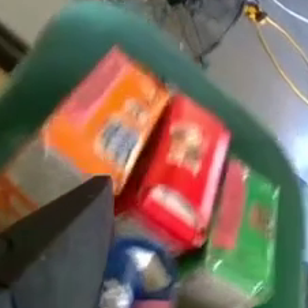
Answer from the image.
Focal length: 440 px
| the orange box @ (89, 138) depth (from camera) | 18cm |
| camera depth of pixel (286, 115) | 233cm |
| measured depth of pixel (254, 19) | 259cm |
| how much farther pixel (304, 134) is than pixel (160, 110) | 213cm |
